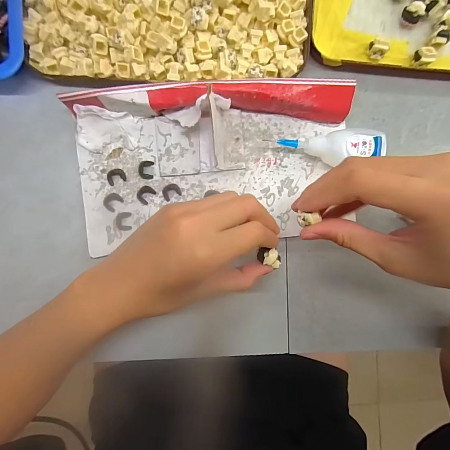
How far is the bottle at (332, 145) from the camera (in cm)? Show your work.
Opposite edges: (263, 139), (386, 153)
True size ≈ 10.8 cm
Apparent size = √((386 - 263)² + (153 - 139)²) = 124 px
Focal length ≈ 270 px
Distance = focal length · true size / apparent size = 270 · 10.8 / 124 = 23.5 cm
